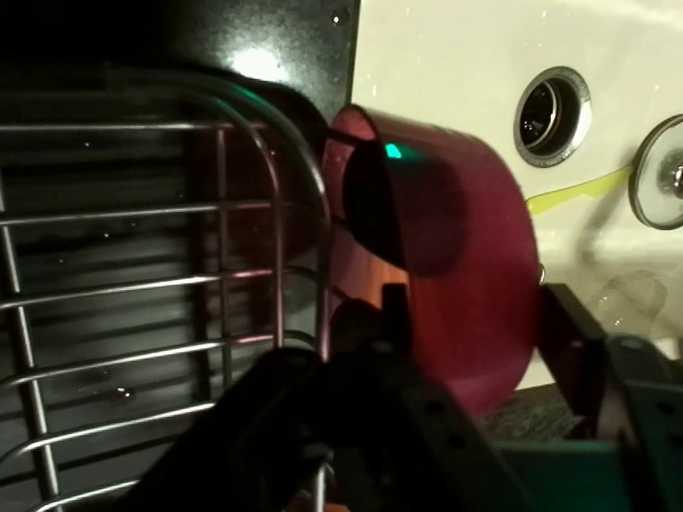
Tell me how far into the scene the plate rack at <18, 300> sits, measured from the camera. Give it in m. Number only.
0.216
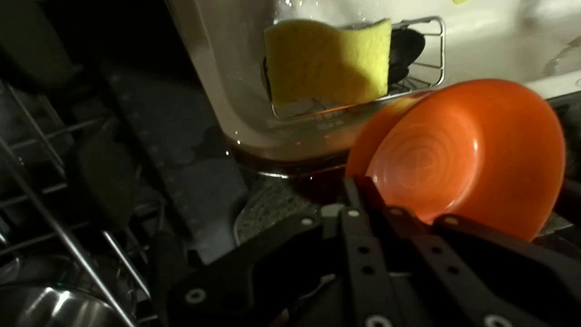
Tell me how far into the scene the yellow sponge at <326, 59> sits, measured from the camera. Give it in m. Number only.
0.301
